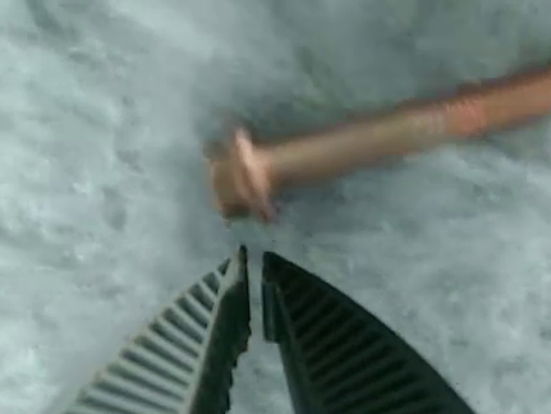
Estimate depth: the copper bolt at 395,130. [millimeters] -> About 120 millimeters from the camera.
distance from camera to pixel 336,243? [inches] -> 5.3 inches from the camera.
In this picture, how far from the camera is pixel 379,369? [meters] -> The camera is 0.092 meters from pixel 379,369.
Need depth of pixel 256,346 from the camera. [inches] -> Looks like 5.6 inches.
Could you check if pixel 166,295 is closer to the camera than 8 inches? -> yes
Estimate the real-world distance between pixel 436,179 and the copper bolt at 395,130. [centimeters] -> The distance is about 1.7 centimeters.
